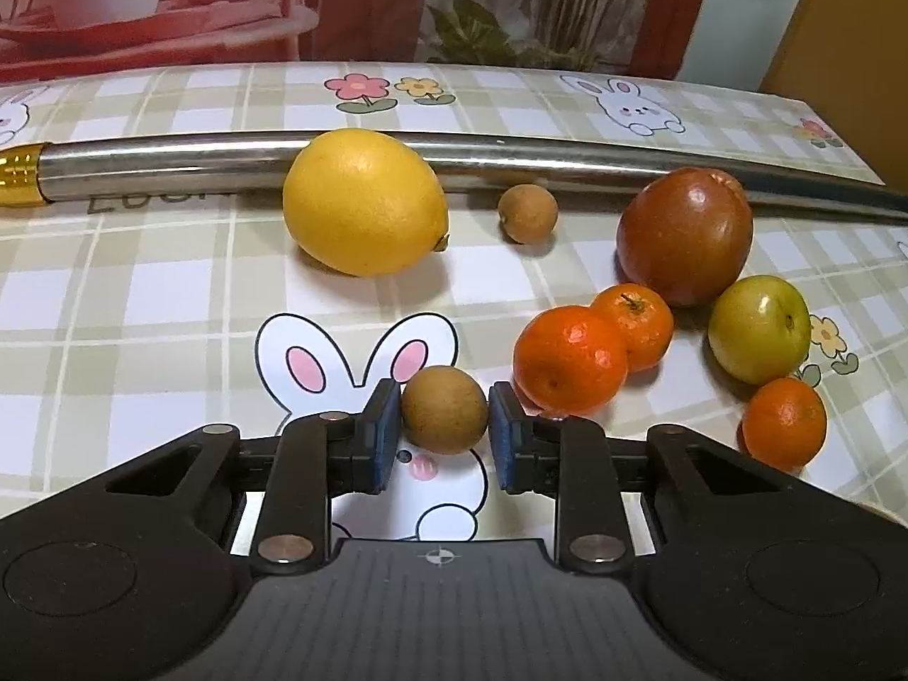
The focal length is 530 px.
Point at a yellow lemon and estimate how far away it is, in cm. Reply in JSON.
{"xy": [363, 201], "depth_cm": 17.7}
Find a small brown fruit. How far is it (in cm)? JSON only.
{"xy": [528, 207], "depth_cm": 22.4}
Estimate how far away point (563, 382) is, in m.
0.161
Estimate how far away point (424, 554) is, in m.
0.060
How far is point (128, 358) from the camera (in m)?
0.162
